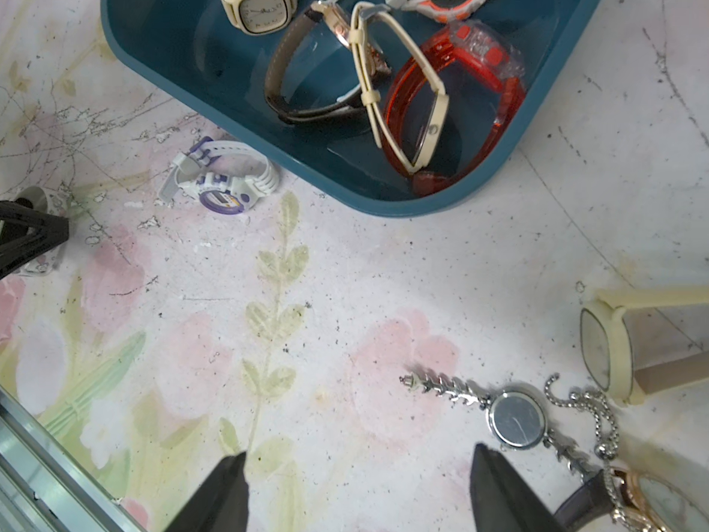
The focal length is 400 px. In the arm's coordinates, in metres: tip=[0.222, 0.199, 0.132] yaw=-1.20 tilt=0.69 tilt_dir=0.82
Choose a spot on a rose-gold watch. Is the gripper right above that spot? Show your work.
Rose-gold watch: at (676, 522)
Going straight down, the gripper lands at: (436, 389)
Gap right in the picture ≈ 0.091 m
Gap up in the picture ≈ -0.034 m
Picture right, in the arm's axes = (cos(yaw), sin(yaw)) = (cos(-1.20), sin(-1.20)) = (0.362, -0.932)
Picture up, in the arm's axes = (-sin(yaw), cos(yaw)) = (0.932, 0.362)
Move = gap right × picture right + gap up × picture up = 0.091 × (0.362, -0.932) + (-0.034) × (0.932, 0.362) = (0.001, -0.097) m
Goal = tip + move = (0.222, 0.199) + (0.001, -0.097) = (0.223, 0.102) m
Distance to move = √(0.001² + (-0.097)²) = 0.097 m
Lined up (within 0.02 m)? 0.097 ≥ 0.02, so no
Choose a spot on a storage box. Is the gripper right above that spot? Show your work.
Storage box: at (134, 18)
Going straight down, the gripper lands at: (436, 389)
Gap right in the picture ≈ -0.165 m
Gap up in the picture ≈ 0.195 m
Picture right, in the arm's axes = (cos(yaw), sin(yaw)) = (cos(-1.20), sin(-1.20)) = (0.362, -0.932)
Picture up, in the arm's axes = (-sin(yaw), cos(yaw)) = (0.932, 0.362)
Move = gap right × picture right + gap up × picture up = -0.165 × (0.362, -0.932) + 0.195 × (0.932, 0.362) = (0.122, 0.224) m
Goal = tip + move = (0.222, 0.199) + (0.122, 0.224) = (0.344, 0.423) m
Distance to move = √(0.122² + 0.224²) = 0.255 m
Lined up (within 0.02 m)? 0.255 ≥ 0.02, so no
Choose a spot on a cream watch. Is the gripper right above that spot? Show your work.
Cream watch: at (689, 342)
Going straight down, the gripper lands at: (436, 389)
Gap right in the picture ≈ 0.107 m
Gap up in the picture ≈ 0.025 m
Picture right, in the arm's axes = (cos(yaw), sin(yaw)) = (cos(-1.20), sin(-1.20)) = (0.362, -0.932)
Picture up, in the arm's axes = (-sin(yaw), cos(yaw)) = (0.932, 0.362)
Move = gap right × picture right + gap up × picture up = 0.107 × (0.362, -0.932) + 0.025 × (0.932, 0.362) = (0.062, -0.091) m
Goal = tip + move = (0.222, 0.199) + (0.062, -0.091) = (0.284, 0.108) m
Distance to move = √(0.062² + (-0.091)²) = 0.110 m
Lined up (within 0.02 m)? 0.110 ≥ 0.02, so no
